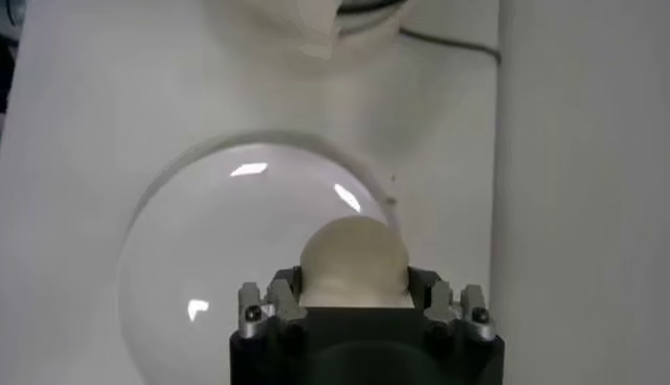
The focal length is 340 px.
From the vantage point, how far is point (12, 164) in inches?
13.93

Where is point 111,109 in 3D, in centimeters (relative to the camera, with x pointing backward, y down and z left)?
(-37.6, -9.4, 25.2)

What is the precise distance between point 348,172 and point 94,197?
28.0 cm

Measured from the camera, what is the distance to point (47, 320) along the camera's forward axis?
35.0 centimetres

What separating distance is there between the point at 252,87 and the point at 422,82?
0.218m

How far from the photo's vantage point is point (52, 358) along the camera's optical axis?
1.145ft

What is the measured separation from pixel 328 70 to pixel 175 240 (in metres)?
0.268

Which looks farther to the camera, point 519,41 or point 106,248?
point 519,41

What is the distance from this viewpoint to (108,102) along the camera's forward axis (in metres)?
0.376

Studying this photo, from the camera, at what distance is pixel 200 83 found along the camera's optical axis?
0.396m

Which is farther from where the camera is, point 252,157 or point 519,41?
point 519,41

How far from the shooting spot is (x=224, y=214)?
1.268 ft

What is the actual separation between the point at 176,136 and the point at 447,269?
0.365 metres

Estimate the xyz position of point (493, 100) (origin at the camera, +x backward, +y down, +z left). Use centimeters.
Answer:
(-46.8, -12.8, -21.2)

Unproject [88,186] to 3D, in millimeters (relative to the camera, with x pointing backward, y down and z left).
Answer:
(-366, -8, 270)

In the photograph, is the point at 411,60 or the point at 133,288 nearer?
the point at 133,288

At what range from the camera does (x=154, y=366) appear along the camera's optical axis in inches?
14.28

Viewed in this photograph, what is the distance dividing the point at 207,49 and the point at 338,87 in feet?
0.526

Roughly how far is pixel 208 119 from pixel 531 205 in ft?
1.329

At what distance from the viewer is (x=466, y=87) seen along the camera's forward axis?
1.516ft

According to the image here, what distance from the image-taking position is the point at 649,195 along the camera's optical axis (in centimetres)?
29.9
